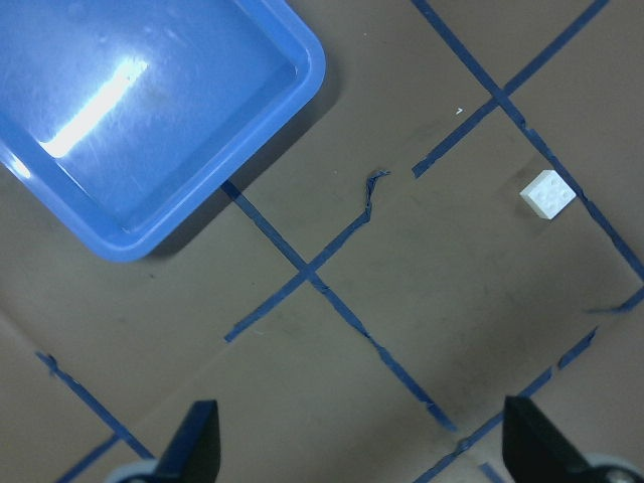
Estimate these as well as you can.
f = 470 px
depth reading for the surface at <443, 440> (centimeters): 47
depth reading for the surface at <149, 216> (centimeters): 43
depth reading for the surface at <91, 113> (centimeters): 42
